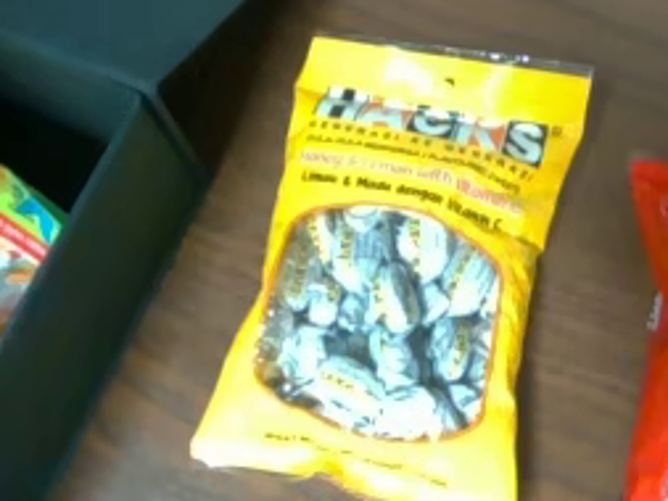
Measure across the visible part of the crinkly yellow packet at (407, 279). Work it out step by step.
Physical size ≈ 16.6 cm
Edge pixels: (353, 488), (468, 52)
Apparent size = √((468 − 353)² + (488 − 52)²) = 451 px
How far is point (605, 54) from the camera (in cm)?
35.8
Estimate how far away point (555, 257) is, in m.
0.33
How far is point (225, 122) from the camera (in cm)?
36.1
